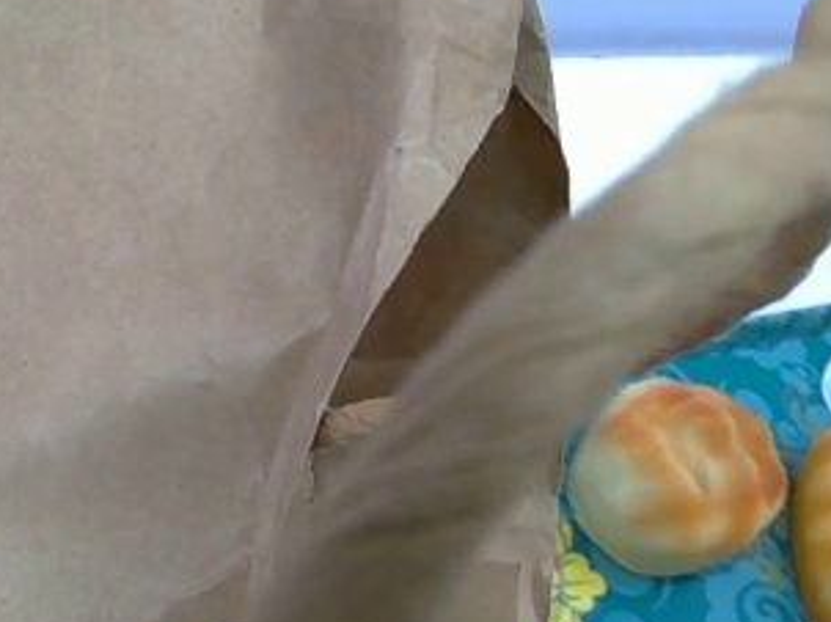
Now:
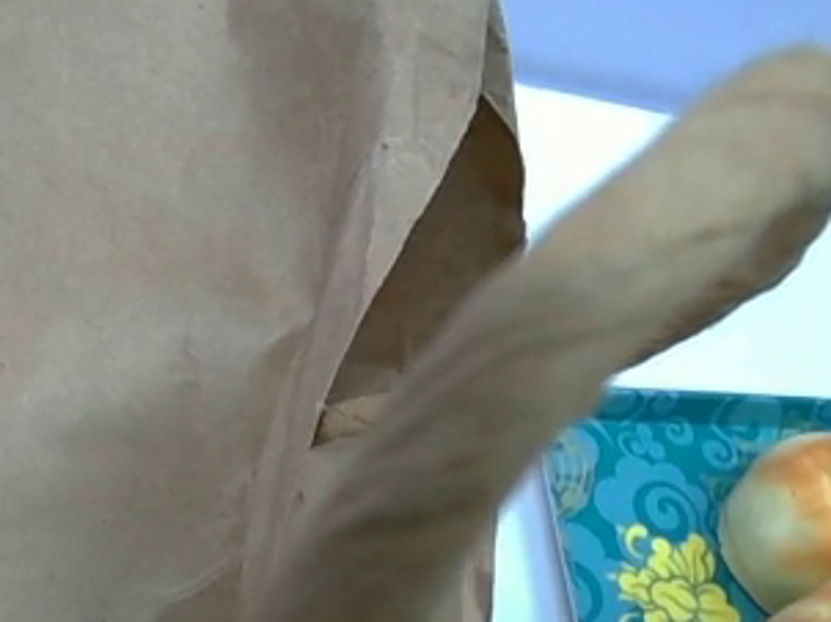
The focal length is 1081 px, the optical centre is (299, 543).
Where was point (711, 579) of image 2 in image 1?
[571, 548]
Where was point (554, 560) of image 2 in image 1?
hidden
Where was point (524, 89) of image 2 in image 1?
hidden
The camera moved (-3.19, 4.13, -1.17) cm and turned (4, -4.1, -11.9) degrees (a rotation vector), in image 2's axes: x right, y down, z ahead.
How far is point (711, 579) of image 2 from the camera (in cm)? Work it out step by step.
Same point in image 1: (571, 548)
Lens distortion: small
Without the rotation = (571, 548) rotated by (-4, 4.1, 11.9) degrees = (641, 690)
Disparity in y = 690 - 579 = 111 px
Pixels from centre = 690 - 543 = 147 px
Depth = (focal length * move down - pixels from centre * move ahead) / disparity = (1081 * 4.13 - 147 * (-1.17)) / 111 = (4464.53 - (-171.99)) / 111 = 4636.52 / 111 = 41.8 cm
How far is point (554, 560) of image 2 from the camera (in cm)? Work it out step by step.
Same point in image 1: hidden, so can't triangulate
Depth: about 40.8 cm
